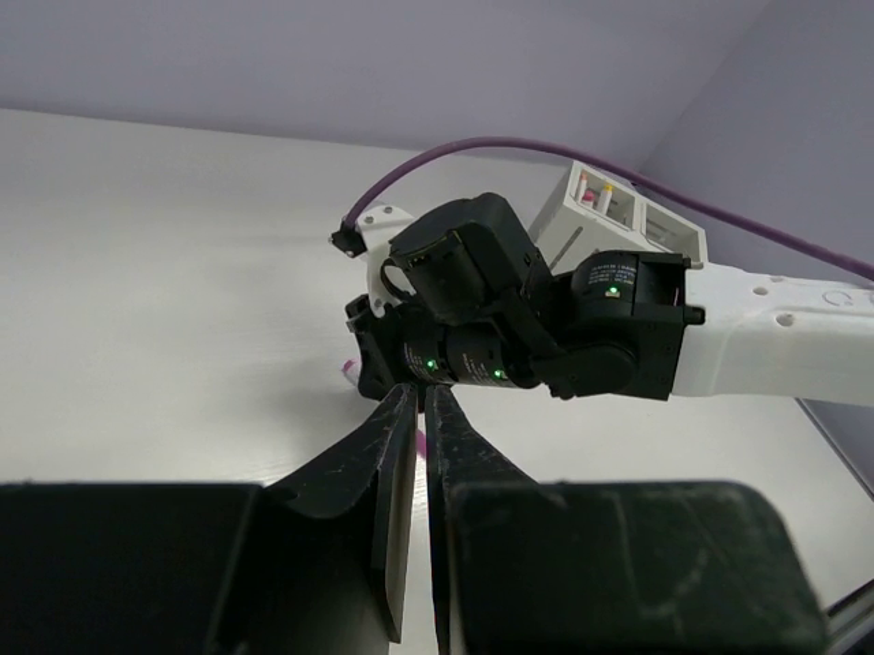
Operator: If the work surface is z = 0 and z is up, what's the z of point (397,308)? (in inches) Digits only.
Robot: 5.3
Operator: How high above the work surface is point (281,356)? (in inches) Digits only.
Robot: 0.0
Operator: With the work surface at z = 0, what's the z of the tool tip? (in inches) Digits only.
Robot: 11.4
